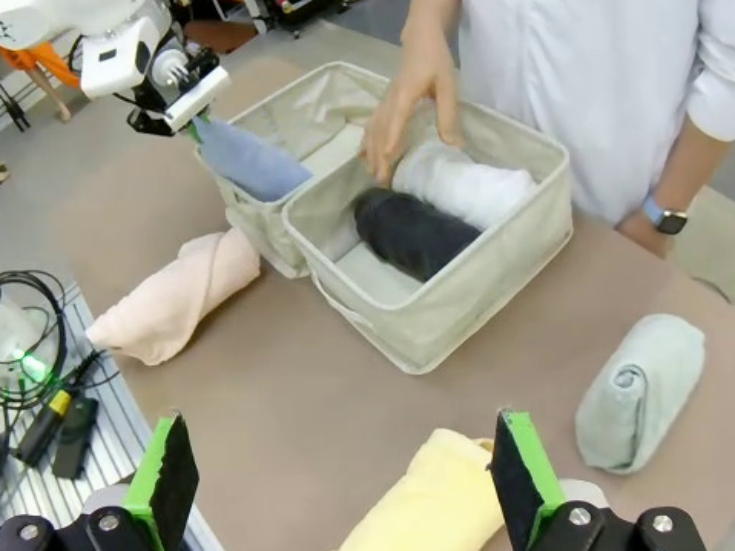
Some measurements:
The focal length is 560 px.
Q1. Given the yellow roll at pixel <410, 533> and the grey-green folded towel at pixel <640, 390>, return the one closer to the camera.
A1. The grey-green folded towel

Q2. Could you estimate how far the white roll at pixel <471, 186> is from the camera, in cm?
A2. 66 centimeters

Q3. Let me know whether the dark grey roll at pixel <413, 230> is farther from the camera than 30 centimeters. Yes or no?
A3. Yes

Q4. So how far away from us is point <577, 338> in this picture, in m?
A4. 0.59 meters

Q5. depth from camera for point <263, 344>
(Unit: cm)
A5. 69 centimeters

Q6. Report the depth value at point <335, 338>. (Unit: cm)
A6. 67 centimeters

